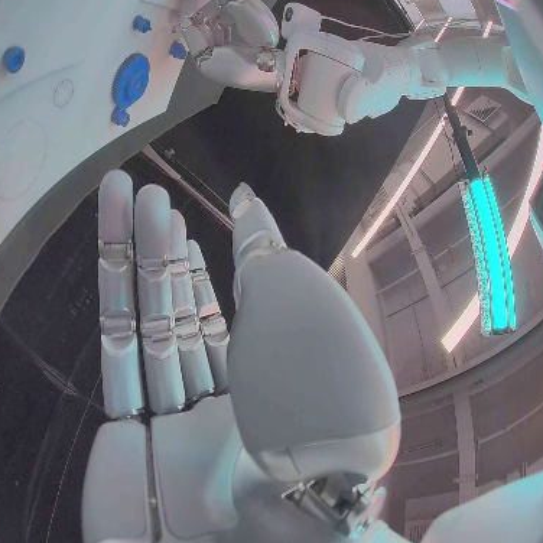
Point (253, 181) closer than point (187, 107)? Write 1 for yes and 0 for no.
0

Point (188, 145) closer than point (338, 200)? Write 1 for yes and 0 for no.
1

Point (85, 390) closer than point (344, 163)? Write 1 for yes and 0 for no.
1

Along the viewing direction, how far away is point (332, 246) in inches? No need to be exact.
59 inches

